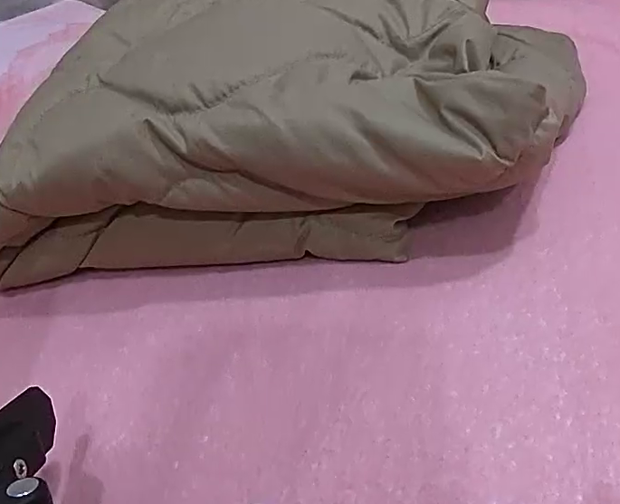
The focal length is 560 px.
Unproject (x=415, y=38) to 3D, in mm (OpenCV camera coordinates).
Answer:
(40, -94, 231)

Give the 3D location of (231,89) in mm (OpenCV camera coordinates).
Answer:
(-30, -58, 196)

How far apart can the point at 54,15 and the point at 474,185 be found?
76.0cm

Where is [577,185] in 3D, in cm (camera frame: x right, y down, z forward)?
(12.1, -3.5, 24.0)

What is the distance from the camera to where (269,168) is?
19.1cm

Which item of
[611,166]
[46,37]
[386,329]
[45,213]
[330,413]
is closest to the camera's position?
[330,413]

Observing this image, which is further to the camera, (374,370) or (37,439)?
(374,370)

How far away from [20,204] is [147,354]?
92 mm

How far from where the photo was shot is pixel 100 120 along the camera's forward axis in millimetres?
208

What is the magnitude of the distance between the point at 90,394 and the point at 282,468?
0.087 m

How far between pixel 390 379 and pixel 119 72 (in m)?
0.169

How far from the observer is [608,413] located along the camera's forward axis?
13.8cm

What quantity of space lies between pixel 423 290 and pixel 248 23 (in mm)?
133

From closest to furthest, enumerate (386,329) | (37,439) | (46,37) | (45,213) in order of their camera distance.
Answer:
(37,439), (386,329), (45,213), (46,37)

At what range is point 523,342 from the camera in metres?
0.168

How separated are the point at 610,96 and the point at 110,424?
34.3 cm

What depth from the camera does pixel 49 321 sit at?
0.239 m

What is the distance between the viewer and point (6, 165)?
227mm

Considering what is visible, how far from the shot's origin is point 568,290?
7.25 inches

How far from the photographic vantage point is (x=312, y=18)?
22.2cm

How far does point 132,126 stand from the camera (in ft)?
0.654

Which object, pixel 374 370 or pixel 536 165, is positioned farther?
pixel 536 165

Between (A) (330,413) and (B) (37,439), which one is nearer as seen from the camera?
(B) (37,439)
